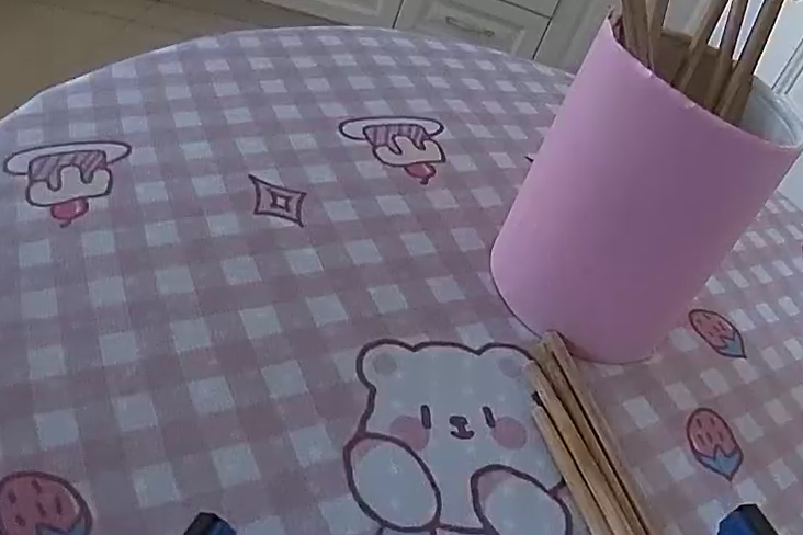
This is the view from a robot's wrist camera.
Q1. Judging by the image, how wide do you think the pink cup is?
A1. I'd estimate 7.5 centimeters.

Q2. How far off is the pink cup at pixel (640, 190) from the wooden chopstick at pixel (768, 16)?
A2. Around 9.9 centimeters.

Q3. How far does the wooden chopstick at pixel (768, 16) lie from the point of view of this shot?
A3. I'd say 22.2 centimeters.

